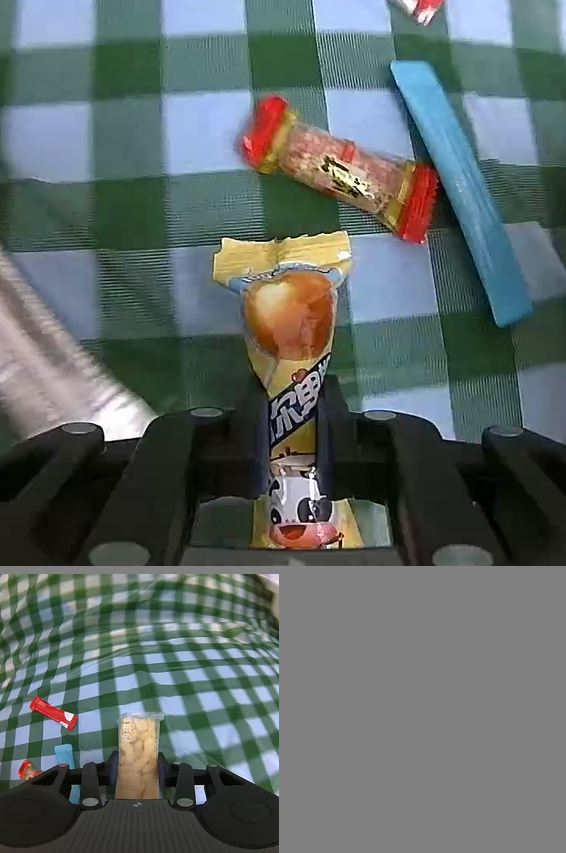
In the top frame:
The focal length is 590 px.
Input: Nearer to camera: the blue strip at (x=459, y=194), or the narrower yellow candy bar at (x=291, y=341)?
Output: The narrower yellow candy bar is closest.
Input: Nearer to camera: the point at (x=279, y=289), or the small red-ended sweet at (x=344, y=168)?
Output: The point at (x=279, y=289) is closest.
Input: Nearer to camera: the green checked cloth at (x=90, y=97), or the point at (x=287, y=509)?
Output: The point at (x=287, y=509) is closest.
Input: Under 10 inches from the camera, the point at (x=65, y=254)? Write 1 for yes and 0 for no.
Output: 1
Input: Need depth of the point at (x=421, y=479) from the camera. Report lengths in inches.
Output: I'd estimate 3.1 inches.
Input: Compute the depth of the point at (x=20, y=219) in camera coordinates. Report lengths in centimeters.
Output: Looks like 18.9 centimeters.
